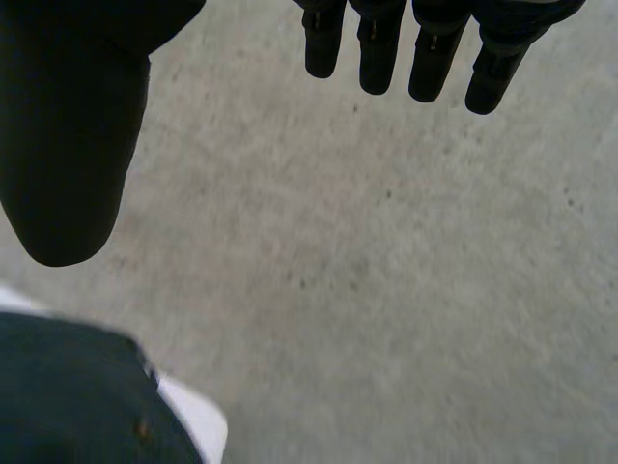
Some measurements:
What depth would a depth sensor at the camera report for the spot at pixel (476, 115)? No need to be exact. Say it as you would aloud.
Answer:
fifty-six centimetres
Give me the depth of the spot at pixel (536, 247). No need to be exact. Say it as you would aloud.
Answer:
fifty-seven centimetres
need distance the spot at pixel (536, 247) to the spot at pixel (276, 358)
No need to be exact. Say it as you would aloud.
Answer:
forty-two centimetres
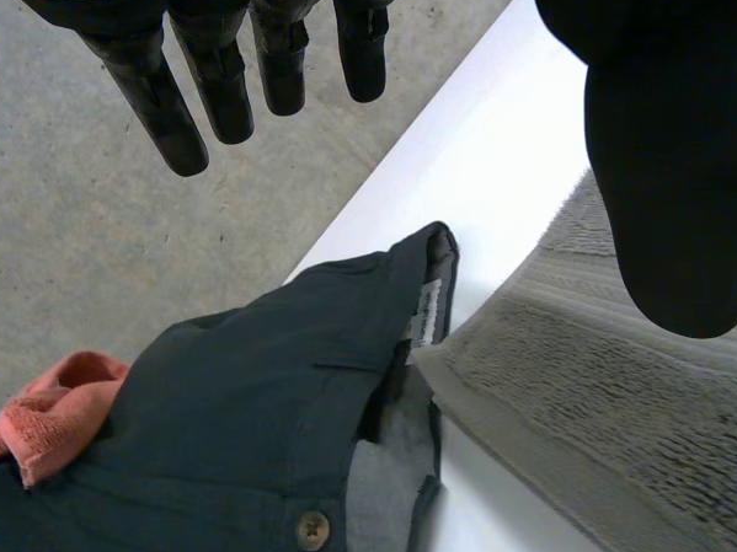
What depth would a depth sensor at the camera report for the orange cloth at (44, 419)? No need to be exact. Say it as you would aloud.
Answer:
twenty-seven centimetres
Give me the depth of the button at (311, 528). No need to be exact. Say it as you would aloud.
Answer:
twenty-three centimetres
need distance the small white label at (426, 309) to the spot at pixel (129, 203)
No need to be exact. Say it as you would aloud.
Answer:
forty-three centimetres
